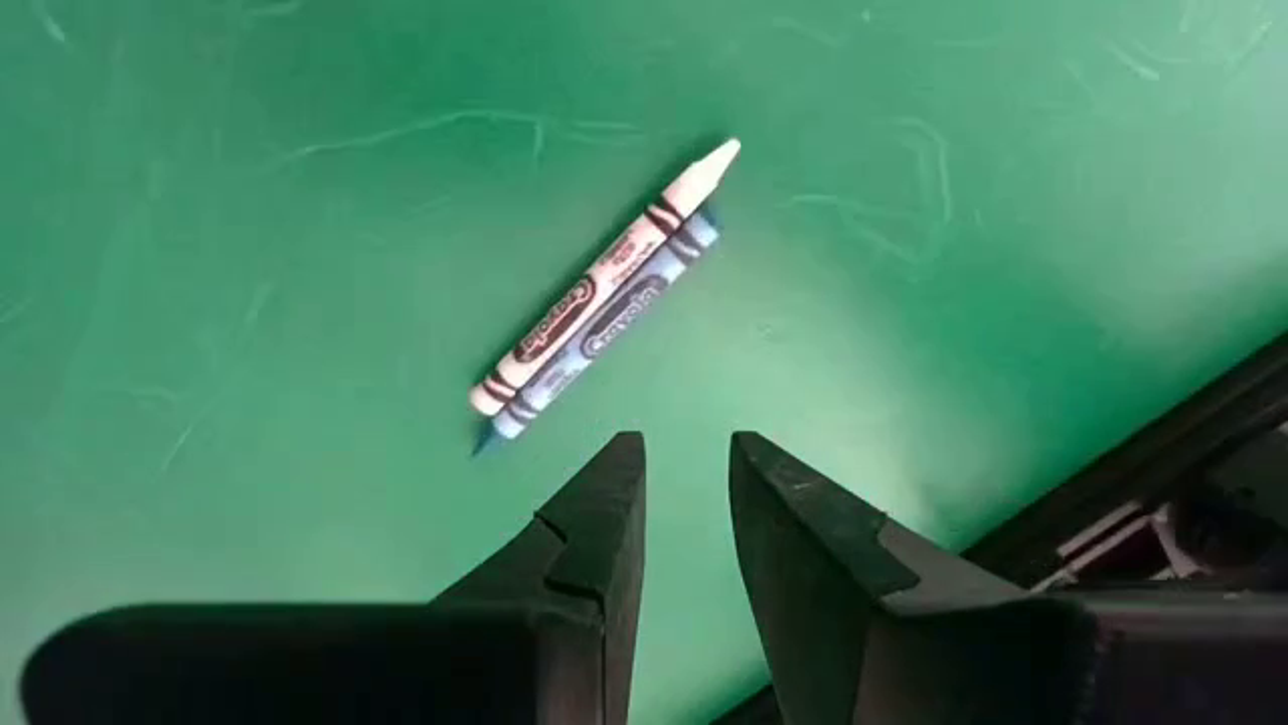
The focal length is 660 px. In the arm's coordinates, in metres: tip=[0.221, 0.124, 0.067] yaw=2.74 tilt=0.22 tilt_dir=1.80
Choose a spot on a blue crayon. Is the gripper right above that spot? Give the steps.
Blue crayon: at (620, 317)
Where the gripper would land: (649, 298)
Gap right in the image ≈ -0.007 m
Gap up in the image ≈ -0.004 m
Image right, in the arm's axes = (cos(yaw), sin(yaw)) = (cos(2.74), sin(2.74)) = (-0.920, 0.391)
Image up, in the arm's axes = (-sin(yaw), cos(yaw)) = (-0.391, -0.920)
Move = gap right × image right + gap up × image up = -0.007 × (-0.920, 0.391) + (-0.004) × (-0.391, -0.920) = (0.008, 0.001) m
New position = tip + move = (0.221, 0.124) + (0.008, 0.001) = (0.229, 0.125) m
Distance to move = √(0.008² + 0.001²) = 0.008 m
Lined up (within 0.02 m)? 0.008 < 0.02, so yes
